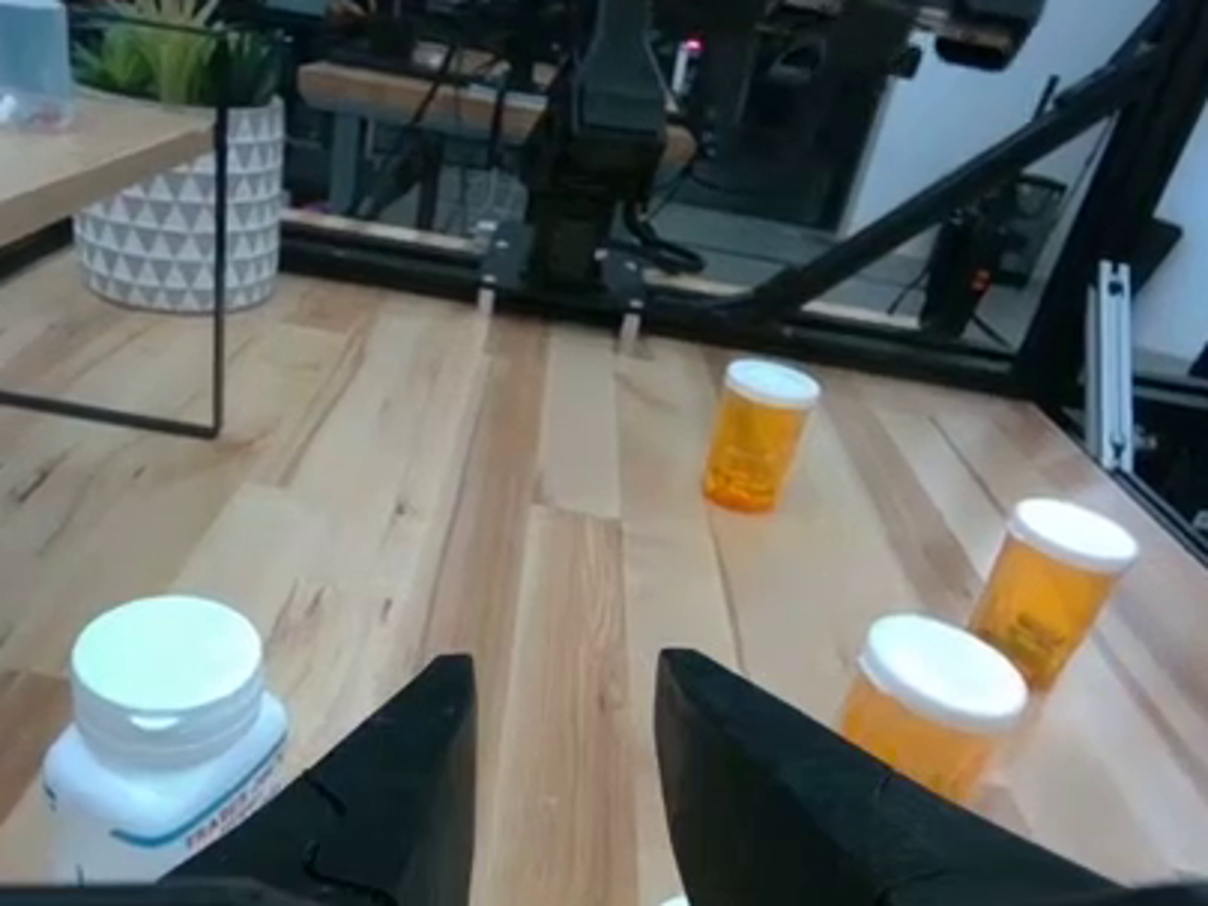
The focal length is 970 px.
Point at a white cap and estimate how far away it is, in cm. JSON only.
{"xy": [940, 671], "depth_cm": 26.9}
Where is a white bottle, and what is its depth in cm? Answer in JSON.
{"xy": [162, 760], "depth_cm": 19.5}
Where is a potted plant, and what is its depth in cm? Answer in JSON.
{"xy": [151, 43], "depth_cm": 55.8}
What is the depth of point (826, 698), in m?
0.370
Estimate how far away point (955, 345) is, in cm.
74.1
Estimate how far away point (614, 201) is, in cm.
68.9
